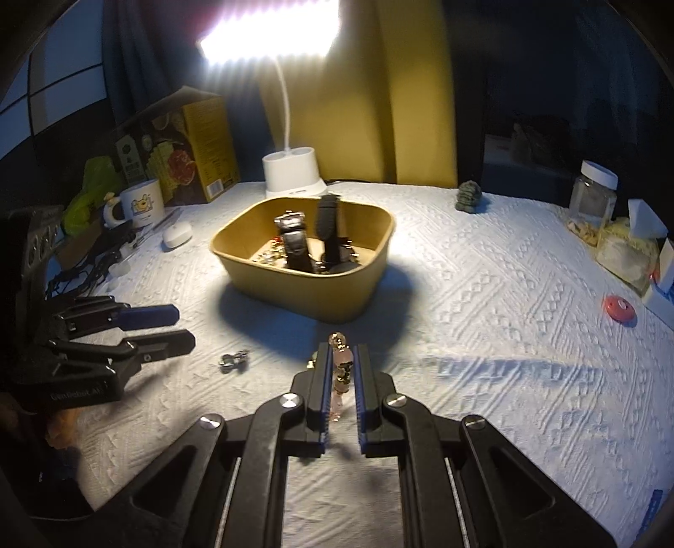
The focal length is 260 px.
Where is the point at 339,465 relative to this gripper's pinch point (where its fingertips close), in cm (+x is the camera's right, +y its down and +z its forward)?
(-0.2, 7.1, -0.5)

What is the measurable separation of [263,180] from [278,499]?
595 mm

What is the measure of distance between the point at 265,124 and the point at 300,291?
17.91 inches

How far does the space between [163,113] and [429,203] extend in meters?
0.521

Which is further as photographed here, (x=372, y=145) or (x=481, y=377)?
(x=372, y=145)

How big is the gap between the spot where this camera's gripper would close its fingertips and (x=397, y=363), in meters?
0.063

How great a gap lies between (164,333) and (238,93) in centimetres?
51.8

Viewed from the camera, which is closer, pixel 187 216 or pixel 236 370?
pixel 236 370

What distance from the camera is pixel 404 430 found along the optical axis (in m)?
0.061

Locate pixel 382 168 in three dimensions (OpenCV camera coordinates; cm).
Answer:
(7.6, -20.9, 43.9)

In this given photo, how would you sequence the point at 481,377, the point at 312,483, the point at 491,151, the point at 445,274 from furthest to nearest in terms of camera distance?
the point at 491,151 > the point at 445,274 > the point at 481,377 > the point at 312,483

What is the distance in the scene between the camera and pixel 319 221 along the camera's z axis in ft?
0.692

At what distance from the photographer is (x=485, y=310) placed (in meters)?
0.198

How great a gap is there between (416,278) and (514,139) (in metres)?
0.355

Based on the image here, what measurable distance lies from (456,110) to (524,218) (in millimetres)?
195

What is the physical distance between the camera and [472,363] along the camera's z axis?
16.2 centimetres

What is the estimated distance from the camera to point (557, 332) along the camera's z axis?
16.3 centimetres

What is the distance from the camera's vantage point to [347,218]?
26.5cm

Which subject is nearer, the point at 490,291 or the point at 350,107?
the point at 490,291

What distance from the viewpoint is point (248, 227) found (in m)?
0.275

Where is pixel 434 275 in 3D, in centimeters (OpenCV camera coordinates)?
(9.1, -0.6, 23.9)

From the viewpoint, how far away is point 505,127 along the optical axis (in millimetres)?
321

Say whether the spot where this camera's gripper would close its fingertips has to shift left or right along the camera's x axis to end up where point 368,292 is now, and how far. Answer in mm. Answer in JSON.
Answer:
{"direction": "right", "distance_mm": 21}

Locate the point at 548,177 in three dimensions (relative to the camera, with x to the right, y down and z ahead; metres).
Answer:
(0.385, -0.194, 0.333)

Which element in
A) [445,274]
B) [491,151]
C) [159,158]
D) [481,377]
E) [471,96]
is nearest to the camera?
[481,377]

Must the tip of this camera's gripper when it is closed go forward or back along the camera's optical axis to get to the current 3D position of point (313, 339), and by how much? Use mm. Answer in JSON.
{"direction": "forward", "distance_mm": 70}

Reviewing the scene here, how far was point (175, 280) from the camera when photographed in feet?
0.916
